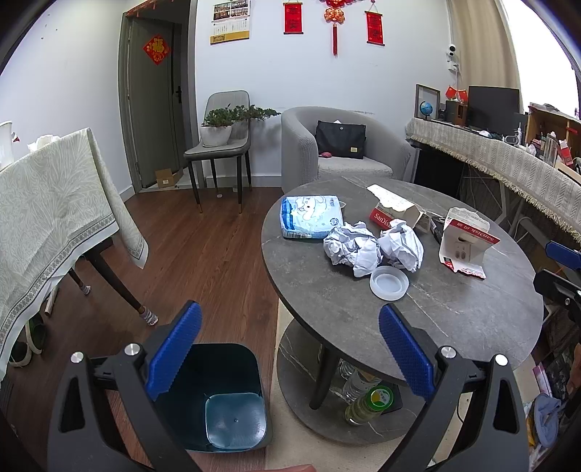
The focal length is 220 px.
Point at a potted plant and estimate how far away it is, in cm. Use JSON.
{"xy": [216, 126], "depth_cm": 122.0}
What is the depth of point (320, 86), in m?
1.36
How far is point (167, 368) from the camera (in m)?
0.07
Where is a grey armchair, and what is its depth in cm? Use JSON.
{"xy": [388, 153], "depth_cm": 117.1}
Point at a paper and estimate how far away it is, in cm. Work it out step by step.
Location: (354, 246)
Edges: (335, 227), (371, 272)
Size in the image = sqrt((371 - 335)**2 + (272 - 227)**2) = 58 px
Real size ~ 6.1 cm
Distance = focal length * real size / size in the image = 220 * 6.1 / 58 = 23.1 cm
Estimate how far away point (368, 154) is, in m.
1.34
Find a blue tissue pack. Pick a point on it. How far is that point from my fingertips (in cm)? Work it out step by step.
Where the fingertips would meet: pixel (288, 298), depth ~ 13.1 cm
Blue tissue pack: pixel (305, 217), depth ~ 27.9 cm
Ahead = object depth - fingertip depth = 27.9 - 13.1 = 14.8 cm
Right of the fingertips ~ 2.1 cm
Down from the fingertips ~ -6.4 cm
Distance = sqrt(ahead**2 + right**2 + down**2) = sqrt(14.8**2 + 2.1**2 + (-6.4)**2) = 16.3 cm
